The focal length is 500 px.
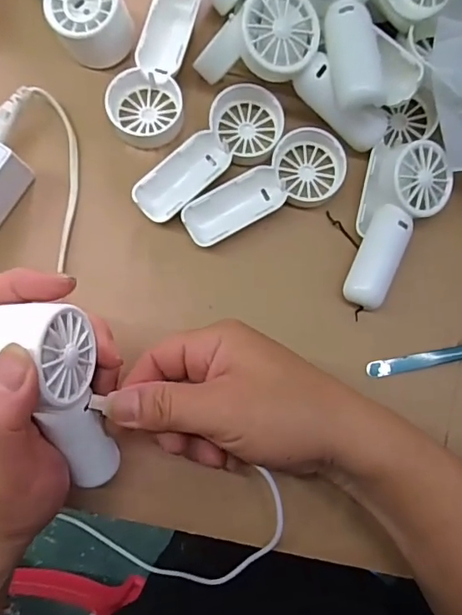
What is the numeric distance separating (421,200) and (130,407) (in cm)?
21.7

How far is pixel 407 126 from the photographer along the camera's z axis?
34.0 cm

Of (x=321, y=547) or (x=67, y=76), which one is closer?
(x=321, y=547)

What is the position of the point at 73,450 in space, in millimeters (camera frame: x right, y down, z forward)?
(-79, 74, 260)

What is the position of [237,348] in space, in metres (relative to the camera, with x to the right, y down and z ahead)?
(0.004, 0.021, 0.251)

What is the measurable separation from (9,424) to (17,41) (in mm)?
279

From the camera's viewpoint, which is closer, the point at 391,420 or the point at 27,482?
the point at 27,482

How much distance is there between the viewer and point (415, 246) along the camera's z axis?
326mm

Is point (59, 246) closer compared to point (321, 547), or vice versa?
point (321, 547)

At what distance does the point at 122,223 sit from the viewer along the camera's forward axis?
1.114 ft

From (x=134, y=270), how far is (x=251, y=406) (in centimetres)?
14.4

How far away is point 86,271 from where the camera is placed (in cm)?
33.1

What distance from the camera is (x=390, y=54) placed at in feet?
0.997

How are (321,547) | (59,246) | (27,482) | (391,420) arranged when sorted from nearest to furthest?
1. (27,482)
2. (391,420)
3. (321,547)
4. (59,246)

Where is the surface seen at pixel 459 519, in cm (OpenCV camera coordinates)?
(12.0, 11.1, 24.3)

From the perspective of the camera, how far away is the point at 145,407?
0.245m

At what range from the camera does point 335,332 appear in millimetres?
321

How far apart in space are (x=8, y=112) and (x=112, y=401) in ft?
0.674

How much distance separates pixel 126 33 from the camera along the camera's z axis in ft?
1.149

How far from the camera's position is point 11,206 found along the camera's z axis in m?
0.339

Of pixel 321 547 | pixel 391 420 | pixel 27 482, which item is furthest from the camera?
pixel 321 547

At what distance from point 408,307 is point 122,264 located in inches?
7.52

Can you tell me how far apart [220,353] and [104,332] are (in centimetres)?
6.1
